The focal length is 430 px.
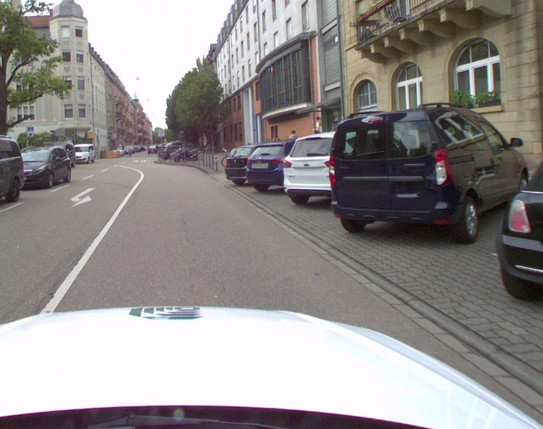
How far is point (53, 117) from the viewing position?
167ft

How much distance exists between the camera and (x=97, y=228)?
24.6ft

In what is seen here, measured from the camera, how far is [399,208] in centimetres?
629

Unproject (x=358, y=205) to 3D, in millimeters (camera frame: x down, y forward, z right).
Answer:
(-150, 6312, 1061)

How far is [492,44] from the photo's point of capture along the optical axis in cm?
1285

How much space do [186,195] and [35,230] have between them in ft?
18.9

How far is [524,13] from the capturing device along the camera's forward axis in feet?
37.2

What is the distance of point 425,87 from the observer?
15.4 m

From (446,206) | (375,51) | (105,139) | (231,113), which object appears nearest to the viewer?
(446,206)

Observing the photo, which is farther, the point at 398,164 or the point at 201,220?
the point at 201,220

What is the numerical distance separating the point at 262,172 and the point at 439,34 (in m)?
6.73

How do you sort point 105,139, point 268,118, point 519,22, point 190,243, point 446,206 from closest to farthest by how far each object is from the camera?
point 446,206
point 190,243
point 519,22
point 268,118
point 105,139

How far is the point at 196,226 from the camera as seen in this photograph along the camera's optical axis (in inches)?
309

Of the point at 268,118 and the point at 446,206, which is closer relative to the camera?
the point at 446,206

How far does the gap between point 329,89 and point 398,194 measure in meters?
19.8

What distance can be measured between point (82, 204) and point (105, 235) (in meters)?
4.15

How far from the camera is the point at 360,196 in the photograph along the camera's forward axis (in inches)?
263

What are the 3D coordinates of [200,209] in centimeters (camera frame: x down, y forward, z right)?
(-9, 993, -168)

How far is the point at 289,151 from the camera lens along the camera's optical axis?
9.81 meters

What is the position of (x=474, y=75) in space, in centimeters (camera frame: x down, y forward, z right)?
(-394, 1360, 547)

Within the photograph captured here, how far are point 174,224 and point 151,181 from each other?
972 centimetres

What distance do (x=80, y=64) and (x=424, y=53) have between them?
48.1 m

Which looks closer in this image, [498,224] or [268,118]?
[498,224]
